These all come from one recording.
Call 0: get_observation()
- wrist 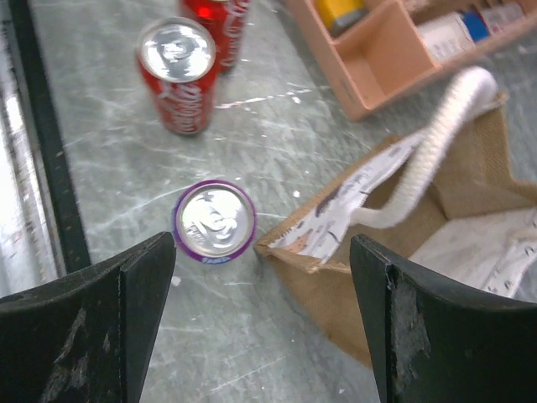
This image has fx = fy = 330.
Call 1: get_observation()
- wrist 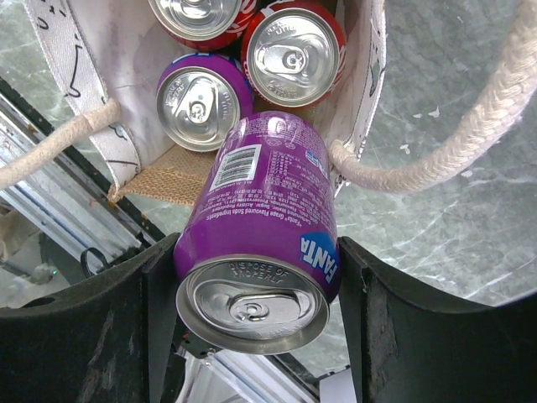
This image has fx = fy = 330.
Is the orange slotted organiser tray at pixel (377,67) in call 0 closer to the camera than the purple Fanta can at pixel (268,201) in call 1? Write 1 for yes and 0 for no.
0
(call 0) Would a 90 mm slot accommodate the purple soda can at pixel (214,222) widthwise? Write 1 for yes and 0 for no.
1
